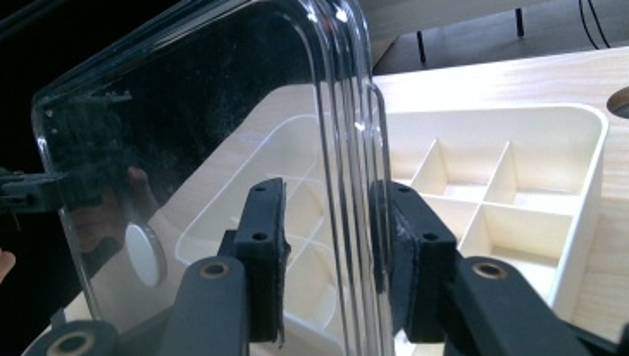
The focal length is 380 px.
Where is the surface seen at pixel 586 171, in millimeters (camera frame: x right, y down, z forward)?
(187, -5, 267)

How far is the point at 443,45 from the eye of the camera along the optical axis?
1858mm

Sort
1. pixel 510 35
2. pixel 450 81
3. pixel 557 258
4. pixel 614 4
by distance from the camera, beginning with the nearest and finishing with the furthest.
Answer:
pixel 557 258 < pixel 450 81 < pixel 614 4 < pixel 510 35

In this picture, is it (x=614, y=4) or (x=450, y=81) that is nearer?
(x=450, y=81)

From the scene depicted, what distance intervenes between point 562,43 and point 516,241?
1490mm

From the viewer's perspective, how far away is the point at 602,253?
9.68 inches

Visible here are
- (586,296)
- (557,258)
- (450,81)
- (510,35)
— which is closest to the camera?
(586,296)

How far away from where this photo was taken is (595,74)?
1.186 feet

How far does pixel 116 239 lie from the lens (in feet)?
0.828

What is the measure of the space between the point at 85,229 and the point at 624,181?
1.298 feet

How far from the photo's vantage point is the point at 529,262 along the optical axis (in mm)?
261

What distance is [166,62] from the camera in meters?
0.168

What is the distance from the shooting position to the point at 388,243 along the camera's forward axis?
0.085 meters

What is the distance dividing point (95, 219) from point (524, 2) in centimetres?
149.0

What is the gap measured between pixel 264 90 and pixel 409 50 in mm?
2044

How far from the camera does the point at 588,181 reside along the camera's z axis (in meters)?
0.199

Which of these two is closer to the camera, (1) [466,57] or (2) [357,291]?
(2) [357,291]

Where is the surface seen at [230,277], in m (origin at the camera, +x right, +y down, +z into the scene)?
(-0.014, 0.017, 0.063)

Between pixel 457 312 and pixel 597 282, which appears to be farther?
pixel 597 282

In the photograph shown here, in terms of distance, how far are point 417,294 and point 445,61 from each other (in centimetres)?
186.3

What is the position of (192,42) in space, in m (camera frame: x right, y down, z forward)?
(-0.048, -0.054, 0.147)

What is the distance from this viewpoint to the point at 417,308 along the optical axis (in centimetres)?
7.6
